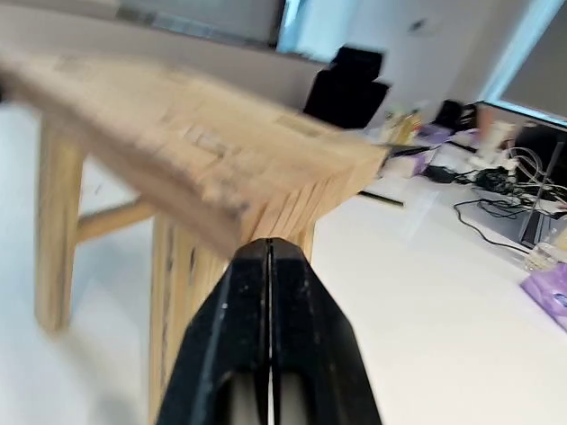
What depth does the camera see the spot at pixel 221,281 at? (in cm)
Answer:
Roughly 6.9 cm
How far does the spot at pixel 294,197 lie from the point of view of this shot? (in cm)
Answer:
Roughly 11.6 cm
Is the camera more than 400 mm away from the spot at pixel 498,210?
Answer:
Yes
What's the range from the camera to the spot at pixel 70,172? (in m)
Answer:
Roughly 0.193 m
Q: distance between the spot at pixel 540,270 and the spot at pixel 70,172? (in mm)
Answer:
Roughly 646 mm
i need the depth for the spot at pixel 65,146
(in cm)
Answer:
Roughly 18.1 cm
